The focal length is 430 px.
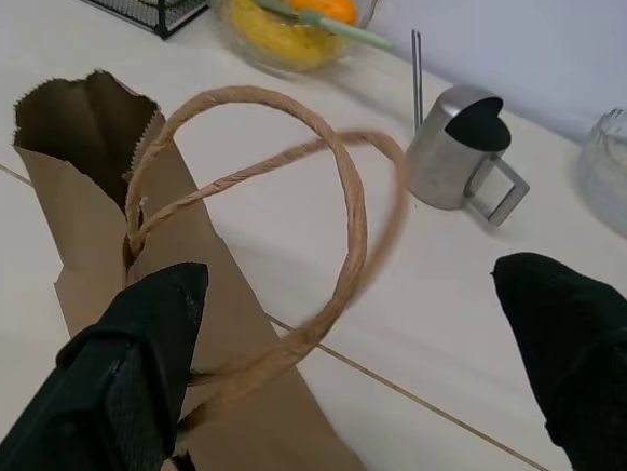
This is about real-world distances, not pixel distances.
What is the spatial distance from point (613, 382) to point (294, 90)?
42.3 cm

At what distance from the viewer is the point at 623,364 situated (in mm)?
61

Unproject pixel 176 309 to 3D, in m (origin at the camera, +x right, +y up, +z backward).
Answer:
(-0.026, -0.014, -0.082)

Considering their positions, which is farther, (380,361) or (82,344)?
(380,361)

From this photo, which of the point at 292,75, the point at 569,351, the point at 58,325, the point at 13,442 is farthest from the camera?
the point at 292,75

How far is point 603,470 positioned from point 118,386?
75mm

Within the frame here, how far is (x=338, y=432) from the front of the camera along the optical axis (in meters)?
0.251

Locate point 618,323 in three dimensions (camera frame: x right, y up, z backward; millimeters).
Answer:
(48, -14, -67)

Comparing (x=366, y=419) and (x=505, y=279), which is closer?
(x=505, y=279)

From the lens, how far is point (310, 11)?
411mm

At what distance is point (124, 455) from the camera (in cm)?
6.1

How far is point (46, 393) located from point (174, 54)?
433mm

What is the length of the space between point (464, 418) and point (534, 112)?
0.432 metres

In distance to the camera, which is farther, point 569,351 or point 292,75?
point 292,75

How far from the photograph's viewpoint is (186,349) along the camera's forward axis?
8.6 centimetres

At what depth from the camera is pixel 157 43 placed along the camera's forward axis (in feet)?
1.411

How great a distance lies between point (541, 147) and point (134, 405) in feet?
1.863

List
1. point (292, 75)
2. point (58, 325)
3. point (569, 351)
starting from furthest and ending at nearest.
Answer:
point (292, 75) → point (58, 325) → point (569, 351)

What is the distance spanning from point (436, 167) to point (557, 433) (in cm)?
32.2

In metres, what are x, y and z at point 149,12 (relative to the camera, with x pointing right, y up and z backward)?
(-0.177, 0.240, -0.456)

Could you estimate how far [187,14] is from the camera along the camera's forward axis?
46.7cm

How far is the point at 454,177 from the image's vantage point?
0.378 meters

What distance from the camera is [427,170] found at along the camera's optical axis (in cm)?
38.3
